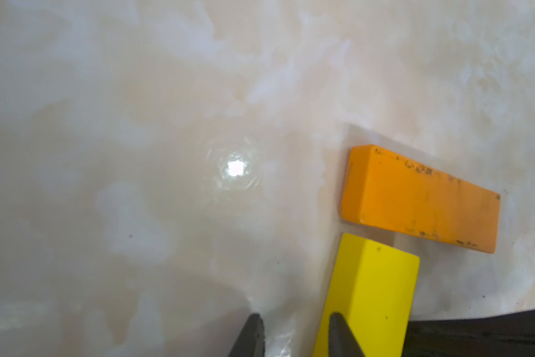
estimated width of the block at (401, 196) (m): 0.03
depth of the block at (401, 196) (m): 0.11
